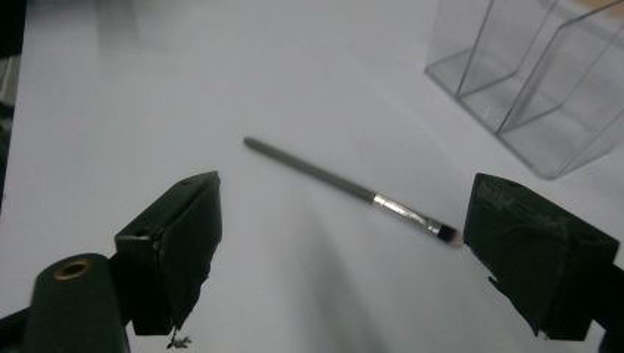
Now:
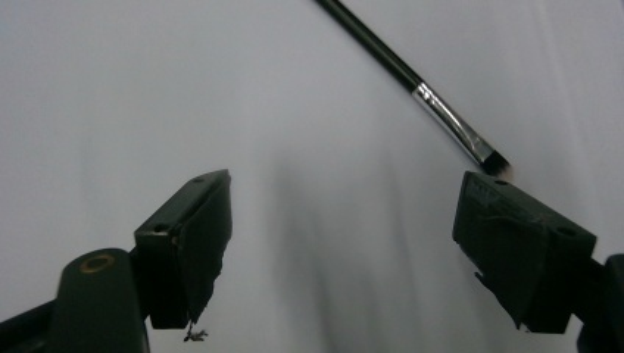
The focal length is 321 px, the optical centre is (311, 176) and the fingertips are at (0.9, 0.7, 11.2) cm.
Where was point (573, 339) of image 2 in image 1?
[594, 346]
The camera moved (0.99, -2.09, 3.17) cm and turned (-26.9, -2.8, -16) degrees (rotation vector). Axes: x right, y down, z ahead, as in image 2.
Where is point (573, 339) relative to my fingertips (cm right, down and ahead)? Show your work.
Same point in image 1: (594, 346)
Lens distortion: small
With the camera's turn undone = (594, 346) rotated by (26.9, 2.8, 16) degrees = (541, 248)
Parallax in y = 248 - 339 = -91 px
Pixels from centre = 248 - 176 = 72 px
Depth = (focal length × move down - pixels from centre × move ahead) / parallax = (321 × (-2.09) - 72 × 3.17) / (-91) = (-670.89 - 228.24) / (-91) = -899.13 / (-91) = 9.9 cm
Right of the camera = (x - centre x) × depth / focal length = (573 - 311) × 9.9 / 321 = 8.1 cm
Down from the camera = (y - centre y) × depth / focal length = (339 - 176) × 9.9 / 321 = 5.0 cm
From the fingertips = (right, down, depth) - fingertips = (8.1, 5.0, 9.9) - (0.9, 0.7, 11.2) = (7.2, 4.3, -1.3) cm
Between the fingers? no
